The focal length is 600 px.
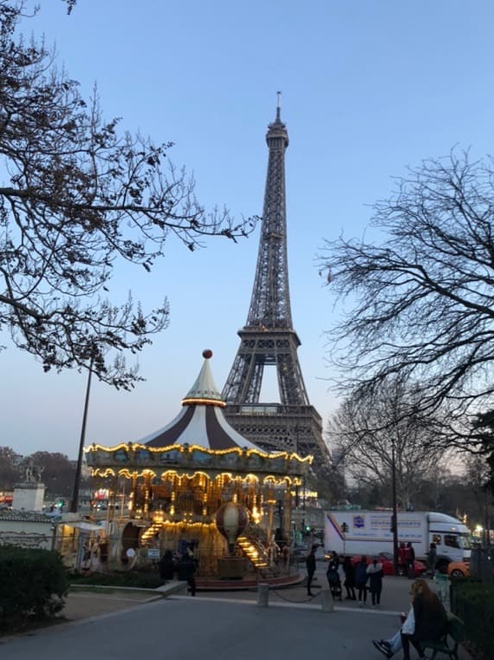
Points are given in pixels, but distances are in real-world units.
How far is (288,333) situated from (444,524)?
134ft

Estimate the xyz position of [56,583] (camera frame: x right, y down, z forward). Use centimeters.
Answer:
(-312, 416, 1000)

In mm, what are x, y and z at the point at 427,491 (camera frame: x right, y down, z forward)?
(19683, 17551, 65154)

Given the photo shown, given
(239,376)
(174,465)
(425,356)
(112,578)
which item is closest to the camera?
(425,356)

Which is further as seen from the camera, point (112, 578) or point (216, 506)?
point (216, 506)

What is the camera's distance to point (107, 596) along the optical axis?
47.5 feet

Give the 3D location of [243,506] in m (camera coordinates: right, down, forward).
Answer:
(-0.13, 6.13, 21.01)

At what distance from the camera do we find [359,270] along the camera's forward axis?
31.7ft

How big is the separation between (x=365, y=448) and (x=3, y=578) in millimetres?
24145

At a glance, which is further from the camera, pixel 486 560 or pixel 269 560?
pixel 269 560

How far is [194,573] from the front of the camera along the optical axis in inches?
669

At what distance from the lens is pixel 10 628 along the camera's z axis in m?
9.38

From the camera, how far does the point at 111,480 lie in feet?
75.8

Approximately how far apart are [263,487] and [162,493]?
431 cm

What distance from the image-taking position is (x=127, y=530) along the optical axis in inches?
826

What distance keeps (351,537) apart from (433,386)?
2308cm

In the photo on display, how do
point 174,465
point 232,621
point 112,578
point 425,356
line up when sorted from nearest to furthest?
point 425,356 → point 232,621 → point 112,578 → point 174,465

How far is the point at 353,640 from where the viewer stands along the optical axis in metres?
10.1

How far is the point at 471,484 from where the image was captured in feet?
65.5

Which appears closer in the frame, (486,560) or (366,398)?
(366,398)

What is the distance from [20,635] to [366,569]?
32.0ft

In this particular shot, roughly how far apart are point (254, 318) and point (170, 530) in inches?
2060

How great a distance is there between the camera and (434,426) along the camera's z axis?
871 centimetres
